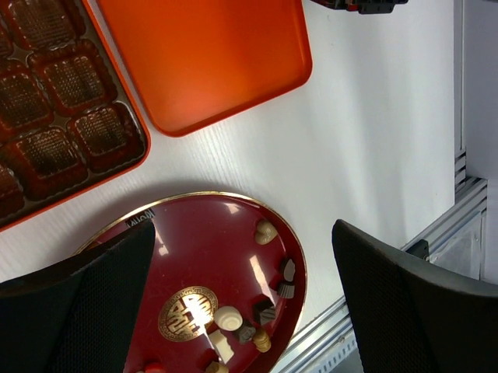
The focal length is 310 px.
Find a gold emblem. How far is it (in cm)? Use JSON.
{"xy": [189, 310], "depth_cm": 34.2}
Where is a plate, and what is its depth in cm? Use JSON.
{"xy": [210, 264], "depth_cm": 34.1}
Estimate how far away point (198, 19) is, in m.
0.269
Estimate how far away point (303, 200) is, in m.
0.389
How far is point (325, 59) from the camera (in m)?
0.350
